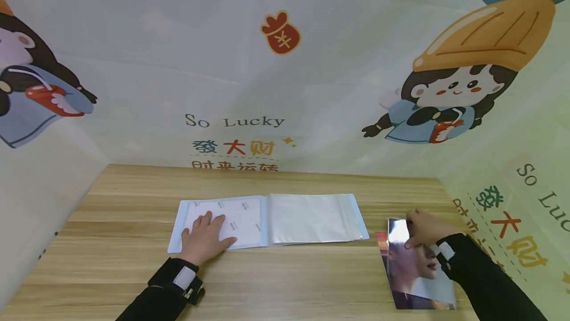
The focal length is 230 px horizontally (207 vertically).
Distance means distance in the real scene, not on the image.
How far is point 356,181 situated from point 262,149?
310 mm

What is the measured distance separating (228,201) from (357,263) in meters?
0.35

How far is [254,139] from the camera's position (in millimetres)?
570

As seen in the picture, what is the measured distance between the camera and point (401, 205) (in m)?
0.65

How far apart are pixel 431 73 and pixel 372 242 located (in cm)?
42.8

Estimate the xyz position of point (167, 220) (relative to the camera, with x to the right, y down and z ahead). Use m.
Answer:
(-0.299, 0.162, 0.553)

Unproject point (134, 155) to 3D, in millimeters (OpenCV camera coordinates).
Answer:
(-406, -12, 593)

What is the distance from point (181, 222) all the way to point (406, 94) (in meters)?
0.59

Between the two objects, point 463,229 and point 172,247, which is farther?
point 463,229

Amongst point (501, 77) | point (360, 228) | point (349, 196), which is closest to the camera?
point (501, 77)

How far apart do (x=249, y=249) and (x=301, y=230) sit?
0.422ft

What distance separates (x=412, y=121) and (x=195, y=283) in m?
0.57

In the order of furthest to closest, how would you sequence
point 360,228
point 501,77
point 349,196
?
point 349,196 > point 360,228 > point 501,77

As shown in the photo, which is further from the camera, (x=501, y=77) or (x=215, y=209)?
(x=215, y=209)

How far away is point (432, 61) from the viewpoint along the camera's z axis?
0.41 meters

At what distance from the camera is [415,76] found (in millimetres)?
428

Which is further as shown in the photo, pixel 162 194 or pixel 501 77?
pixel 162 194

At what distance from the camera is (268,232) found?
21.40 inches

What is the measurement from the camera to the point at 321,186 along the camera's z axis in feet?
2.18

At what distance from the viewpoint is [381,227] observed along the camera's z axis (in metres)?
0.59

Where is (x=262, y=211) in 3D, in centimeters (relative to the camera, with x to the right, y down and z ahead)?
(-7.4, 14.6, 58.0)

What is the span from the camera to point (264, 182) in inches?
25.62

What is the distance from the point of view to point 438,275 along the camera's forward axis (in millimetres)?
511
